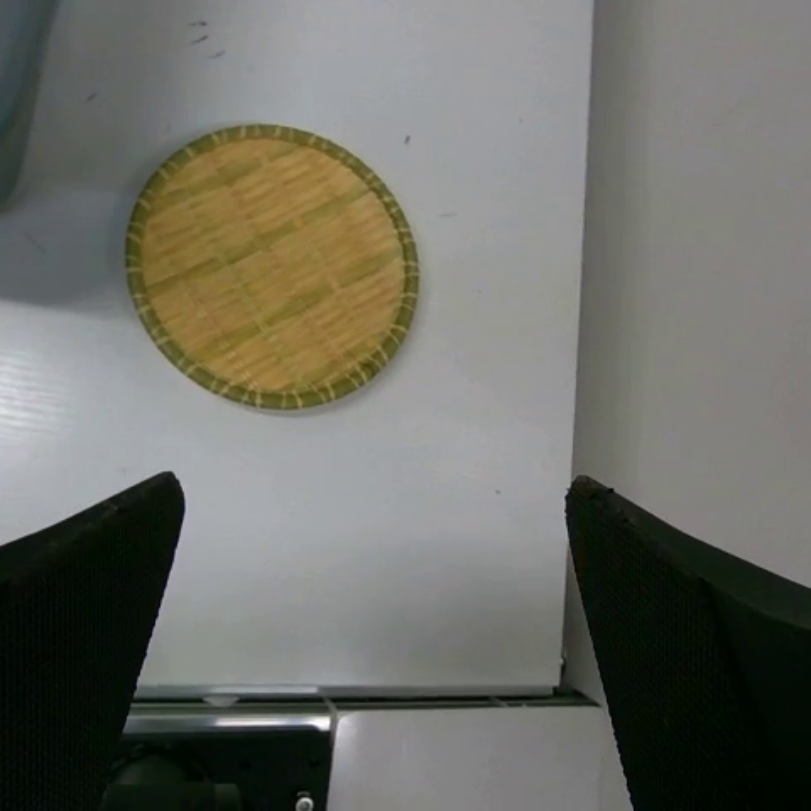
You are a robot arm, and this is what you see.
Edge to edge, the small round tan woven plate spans 6.9 inches.
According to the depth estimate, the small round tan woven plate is 16.3 inches from the camera.
